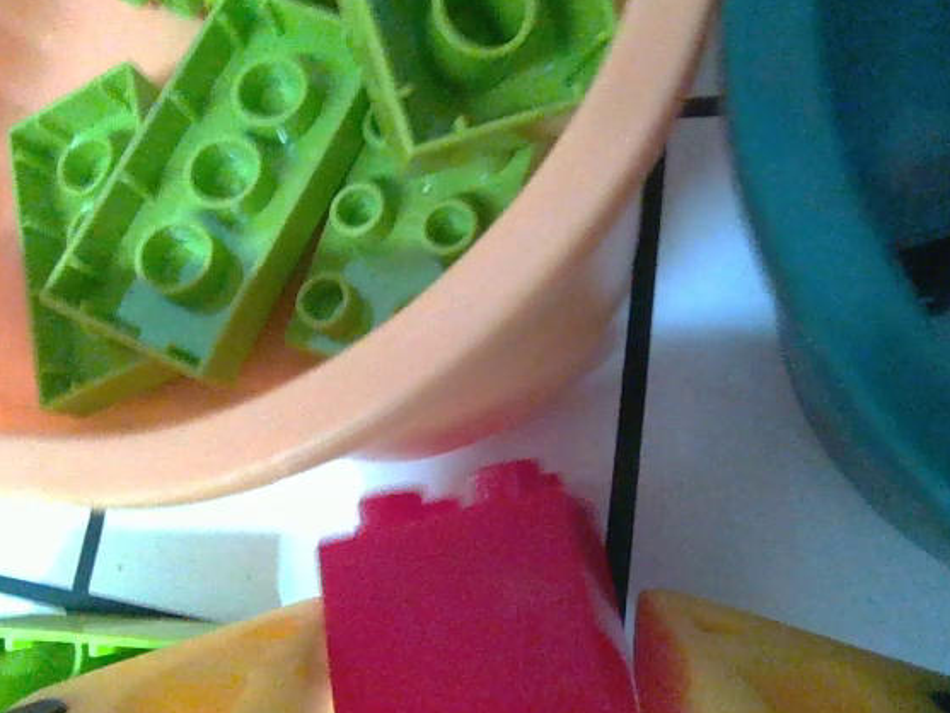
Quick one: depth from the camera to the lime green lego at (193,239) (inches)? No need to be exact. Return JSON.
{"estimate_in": 5}
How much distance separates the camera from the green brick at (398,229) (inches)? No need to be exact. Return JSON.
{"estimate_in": 4}
